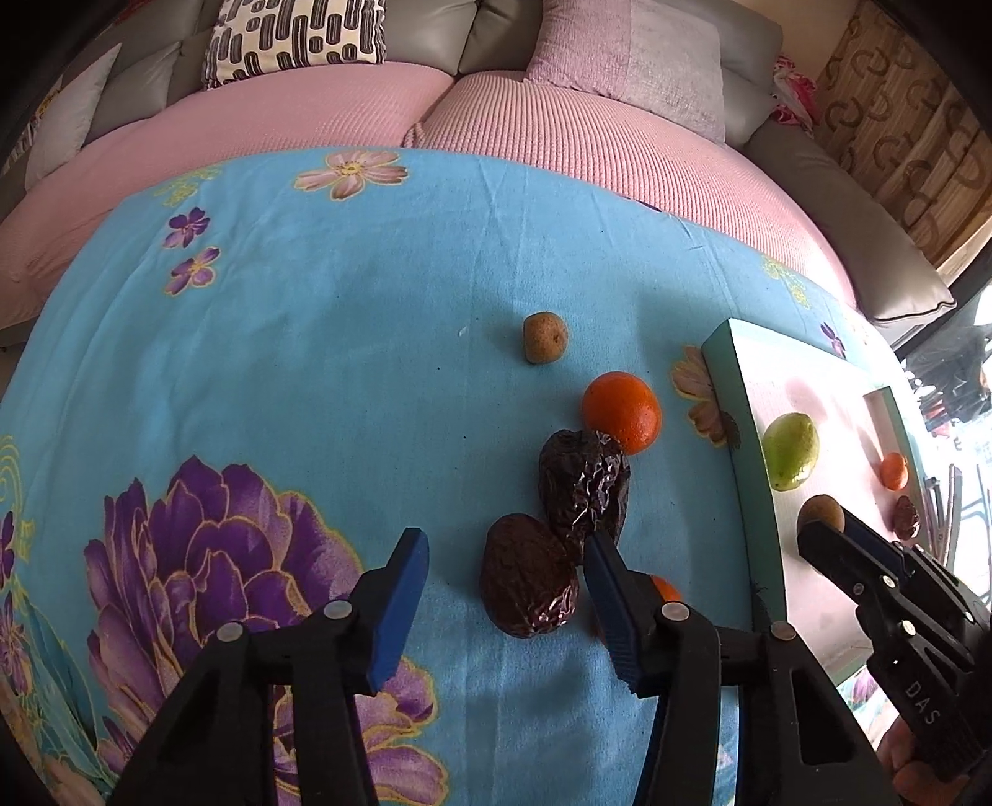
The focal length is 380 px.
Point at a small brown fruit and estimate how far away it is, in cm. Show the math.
Position in the image: (545, 331)
Edge pixels: (543, 312), (548, 363)
Size in pixels = sqrt((548 - 543)^2 + (363 - 312)^2) = 51 px
True size ≈ 2.6 cm
Depth = focal length * true size / size in pixels = 380 * 2.6 / 51 = 19.4 cm
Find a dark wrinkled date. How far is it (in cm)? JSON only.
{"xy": [528, 583], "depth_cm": 12.2}
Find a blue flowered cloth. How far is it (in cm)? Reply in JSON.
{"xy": [277, 367], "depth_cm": 15.8}
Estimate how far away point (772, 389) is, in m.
0.224
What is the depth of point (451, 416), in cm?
16.8
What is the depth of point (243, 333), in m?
0.160
